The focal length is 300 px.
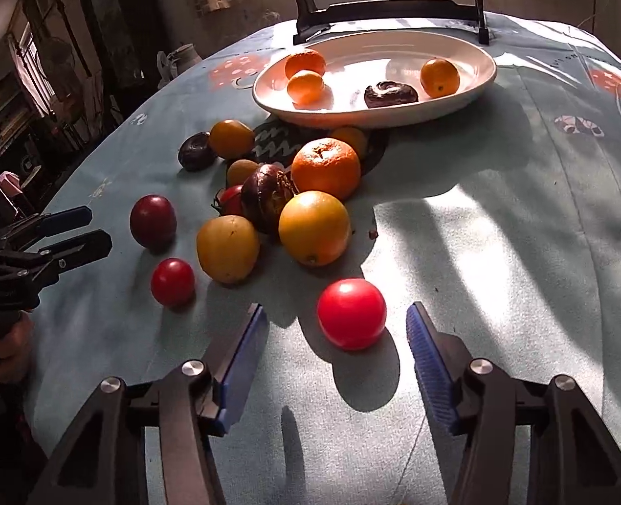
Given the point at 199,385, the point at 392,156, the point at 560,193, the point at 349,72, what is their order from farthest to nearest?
the point at 349,72 > the point at 392,156 > the point at 560,193 > the point at 199,385

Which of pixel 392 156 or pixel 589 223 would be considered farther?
pixel 392 156

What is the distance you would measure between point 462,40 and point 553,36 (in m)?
0.322

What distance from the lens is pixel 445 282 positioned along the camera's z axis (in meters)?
0.140

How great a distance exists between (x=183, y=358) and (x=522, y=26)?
0.762 meters

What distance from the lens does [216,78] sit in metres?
0.432

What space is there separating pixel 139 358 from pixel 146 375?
0.56 inches

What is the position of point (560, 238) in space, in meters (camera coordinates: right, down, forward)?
(0.141, -0.005, 0.127)

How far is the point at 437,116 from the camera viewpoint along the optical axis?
0.654 ft

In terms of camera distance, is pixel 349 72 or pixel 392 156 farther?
pixel 349 72

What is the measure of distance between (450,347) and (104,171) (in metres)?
0.469

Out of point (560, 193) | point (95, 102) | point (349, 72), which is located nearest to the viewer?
point (560, 193)

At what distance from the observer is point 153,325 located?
173 millimetres

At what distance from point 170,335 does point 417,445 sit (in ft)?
0.476

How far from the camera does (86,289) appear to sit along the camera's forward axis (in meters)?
0.213

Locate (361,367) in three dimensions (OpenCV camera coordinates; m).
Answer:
(0.022, 0.051, 0.126)

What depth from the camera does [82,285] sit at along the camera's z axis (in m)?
0.219

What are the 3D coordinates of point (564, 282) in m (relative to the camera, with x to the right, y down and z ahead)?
(0.128, 0.018, 0.112)

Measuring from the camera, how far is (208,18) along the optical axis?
3.617ft

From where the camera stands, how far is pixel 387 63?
0.309m

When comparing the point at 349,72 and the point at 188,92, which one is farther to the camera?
the point at 188,92

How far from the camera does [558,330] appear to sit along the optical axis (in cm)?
10.0

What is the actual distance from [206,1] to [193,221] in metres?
1.196
